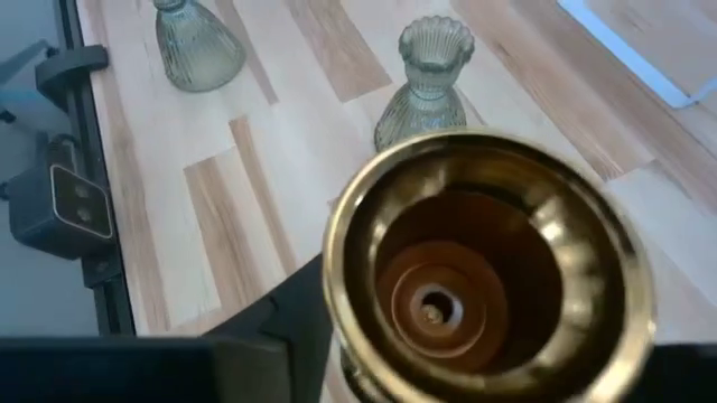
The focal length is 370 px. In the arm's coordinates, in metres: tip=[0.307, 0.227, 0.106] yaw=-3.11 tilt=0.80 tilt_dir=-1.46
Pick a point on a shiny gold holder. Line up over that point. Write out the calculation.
Shiny gold holder: pixel (489, 283)
Where the gripper would land: (395, 265)
Offset right in the image ≈ 0.021 m
Offset up in the image ≈ -0.011 m
Image right, in the arm's axes = (cos(yaw), sin(yaw)) = (cos(-3.11), sin(-3.11)) = (-1.000, -0.032)
Image up, in the arm's axes = (-sin(yaw), cos(yaw)) = (0.032, -1.000)
Move = offset right × image right + offset up × image up = 0.021 × (-1.000, -0.032) + (-0.011) × (0.032, -1.000) = (-0.021, 0.010) m
Goal = tip + move = (0.307, 0.227) + (-0.021, 0.010) = (0.286, 0.237) m
Distance to move = √((-0.021)² + 0.010²) = 0.023 m
Lined up already (within 0.02 m)? 0.023 ≥ 0.02, so no
